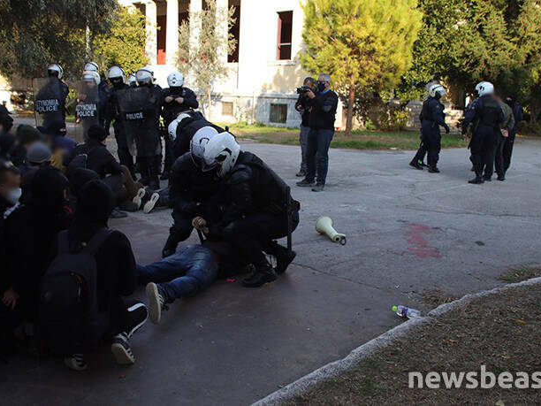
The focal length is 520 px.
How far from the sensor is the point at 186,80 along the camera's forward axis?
2767cm

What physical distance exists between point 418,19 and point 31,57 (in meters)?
14.9

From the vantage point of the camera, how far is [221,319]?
12.9 feet

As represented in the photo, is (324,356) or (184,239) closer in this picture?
(324,356)

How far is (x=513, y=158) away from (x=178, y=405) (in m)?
15.3

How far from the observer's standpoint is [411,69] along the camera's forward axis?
22924mm

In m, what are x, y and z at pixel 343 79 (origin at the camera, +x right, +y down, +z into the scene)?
(2.87, -4.88, 20.44)

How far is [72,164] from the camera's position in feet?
20.6

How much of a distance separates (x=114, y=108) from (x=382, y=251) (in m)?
5.72

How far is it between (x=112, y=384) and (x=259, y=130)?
67.7 ft

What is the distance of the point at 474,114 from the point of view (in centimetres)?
1059

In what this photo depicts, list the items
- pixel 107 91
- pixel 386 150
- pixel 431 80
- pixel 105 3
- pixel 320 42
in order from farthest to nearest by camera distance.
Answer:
pixel 431 80
pixel 320 42
pixel 386 150
pixel 105 3
pixel 107 91

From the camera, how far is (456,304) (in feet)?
13.7

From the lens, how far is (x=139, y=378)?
312 centimetres

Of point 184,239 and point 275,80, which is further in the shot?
point 275,80

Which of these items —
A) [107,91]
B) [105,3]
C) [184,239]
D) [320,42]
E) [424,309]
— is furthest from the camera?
[320,42]

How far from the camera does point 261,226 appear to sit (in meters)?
4.60

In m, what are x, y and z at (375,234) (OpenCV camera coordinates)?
(1.30, 0.40, 6.46)

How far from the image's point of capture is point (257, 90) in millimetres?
26808

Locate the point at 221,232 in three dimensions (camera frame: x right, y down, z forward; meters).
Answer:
(-0.44, 0.26, 4.66)

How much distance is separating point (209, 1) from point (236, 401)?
25756 millimetres

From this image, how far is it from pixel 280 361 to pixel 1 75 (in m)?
10.2

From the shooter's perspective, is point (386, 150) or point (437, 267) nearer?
point (437, 267)
